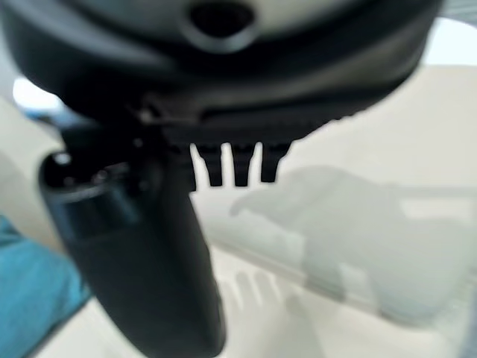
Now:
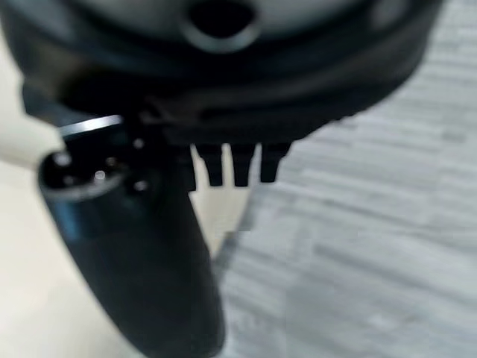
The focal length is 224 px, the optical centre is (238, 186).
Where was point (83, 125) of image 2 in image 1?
moved
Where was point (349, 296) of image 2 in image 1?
out of view
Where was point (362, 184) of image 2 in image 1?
out of view
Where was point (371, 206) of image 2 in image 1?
out of view
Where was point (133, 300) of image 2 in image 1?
on the gripper
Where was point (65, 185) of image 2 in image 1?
on the gripper
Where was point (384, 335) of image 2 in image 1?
out of view
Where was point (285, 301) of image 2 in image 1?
out of view
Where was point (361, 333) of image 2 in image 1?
out of view
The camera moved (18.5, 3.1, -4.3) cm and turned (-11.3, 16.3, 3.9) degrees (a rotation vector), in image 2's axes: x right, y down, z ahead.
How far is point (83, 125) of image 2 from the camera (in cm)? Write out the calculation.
In image 1: it moved, so can't triangulate
Estimated depth ≈ 5.5 cm
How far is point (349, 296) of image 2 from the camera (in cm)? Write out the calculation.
In image 1: out of view, so can't triangulate
Estimated depth ≈ 55.3 cm
